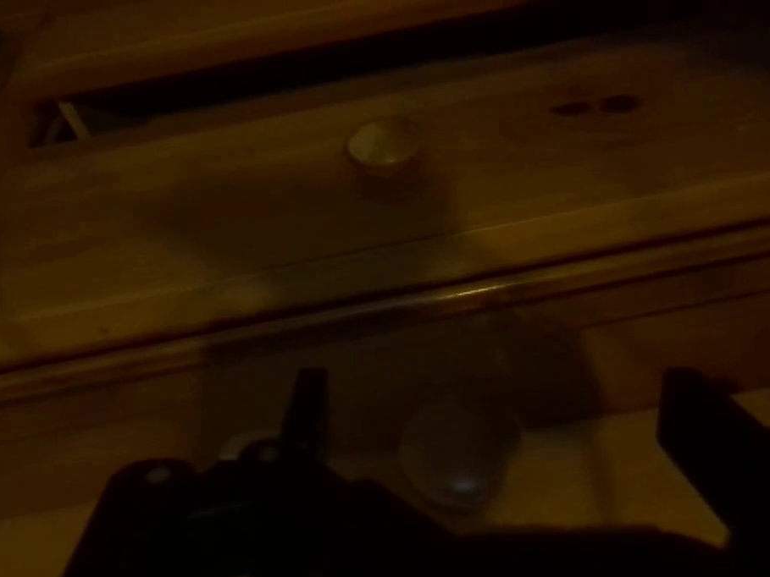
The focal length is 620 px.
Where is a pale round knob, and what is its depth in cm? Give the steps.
Pixel: (386, 140)
Edges: (347, 142), (421, 142)
Size in pixels = 421 - 347 = 74 px
Real size: about 4.4 cm
Distance from the camera = focal length * real size / size in pixels = 620 * 4.4 / 74 = 36.9 cm
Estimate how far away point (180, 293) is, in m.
0.325
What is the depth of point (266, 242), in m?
0.340
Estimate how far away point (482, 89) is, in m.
0.407
